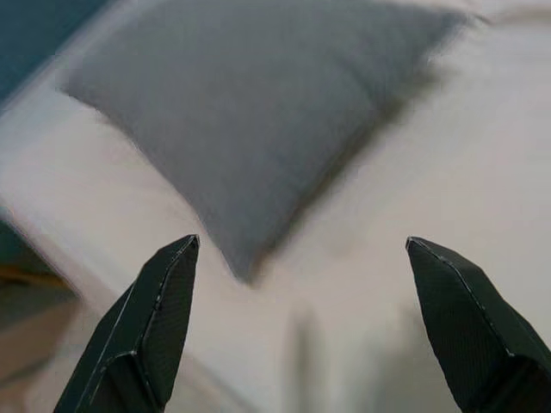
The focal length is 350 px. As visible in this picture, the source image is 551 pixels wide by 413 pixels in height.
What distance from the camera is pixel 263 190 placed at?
257mm

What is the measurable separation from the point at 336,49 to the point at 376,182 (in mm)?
109

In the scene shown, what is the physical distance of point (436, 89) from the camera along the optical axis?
286mm

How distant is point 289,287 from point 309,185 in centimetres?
7.7

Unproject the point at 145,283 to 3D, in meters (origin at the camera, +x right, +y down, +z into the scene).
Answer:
(-0.030, 0.020, 0.083)

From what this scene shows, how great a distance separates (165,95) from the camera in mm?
310

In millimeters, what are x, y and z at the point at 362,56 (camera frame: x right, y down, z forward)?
(71, -113, 275)

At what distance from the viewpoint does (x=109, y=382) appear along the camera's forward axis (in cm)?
6.4

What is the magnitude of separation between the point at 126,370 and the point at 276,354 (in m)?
0.177

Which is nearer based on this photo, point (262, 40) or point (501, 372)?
point (501, 372)

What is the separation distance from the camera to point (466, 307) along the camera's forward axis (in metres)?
0.081

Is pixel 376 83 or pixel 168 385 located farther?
pixel 376 83

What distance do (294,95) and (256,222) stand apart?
100mm

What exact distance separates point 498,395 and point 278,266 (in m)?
0.188

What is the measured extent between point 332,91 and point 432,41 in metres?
0.111

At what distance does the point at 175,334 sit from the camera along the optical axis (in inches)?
3.29

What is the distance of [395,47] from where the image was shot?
11.25 inches

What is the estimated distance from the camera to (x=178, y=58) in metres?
0.323

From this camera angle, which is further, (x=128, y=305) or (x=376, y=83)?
(x=376, y=83)

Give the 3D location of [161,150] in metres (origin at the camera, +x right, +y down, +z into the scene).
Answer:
(-0.094, -0.041, 0.294)

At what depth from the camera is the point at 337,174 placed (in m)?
0.272
